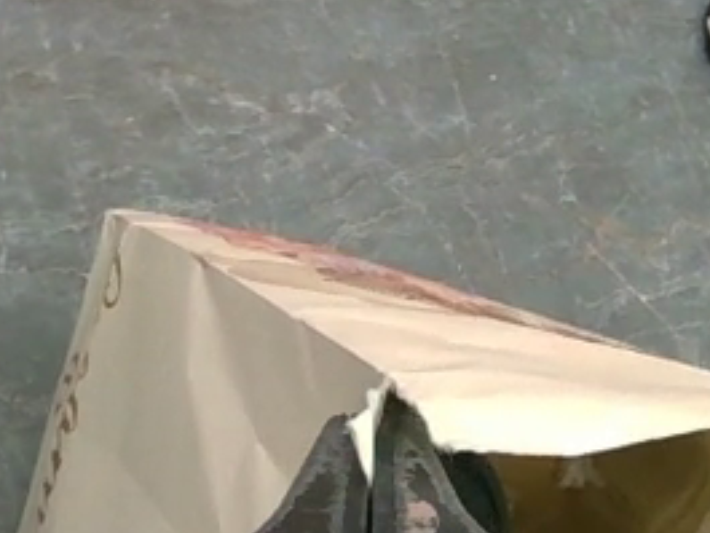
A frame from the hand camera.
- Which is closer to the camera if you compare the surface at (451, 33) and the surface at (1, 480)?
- the surface at (1, 480)
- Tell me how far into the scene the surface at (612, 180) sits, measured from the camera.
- 55 centimeters
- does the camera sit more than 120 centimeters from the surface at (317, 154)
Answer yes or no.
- no
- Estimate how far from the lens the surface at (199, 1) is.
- 51 centimeters
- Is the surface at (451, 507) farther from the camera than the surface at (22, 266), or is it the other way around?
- the surface at (22, 266)
